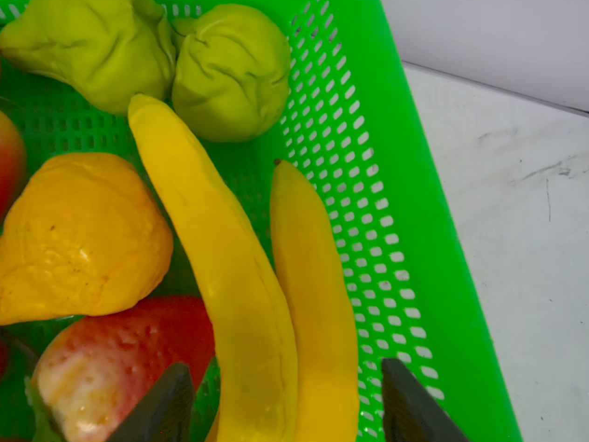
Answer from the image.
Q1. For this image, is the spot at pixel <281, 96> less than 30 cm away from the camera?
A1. yes

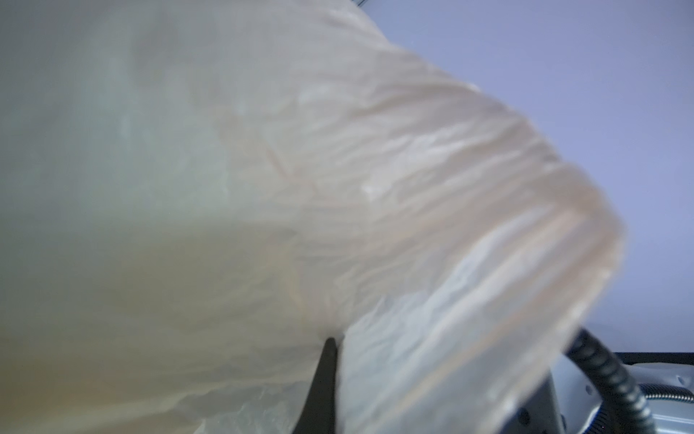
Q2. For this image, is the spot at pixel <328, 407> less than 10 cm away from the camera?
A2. yes

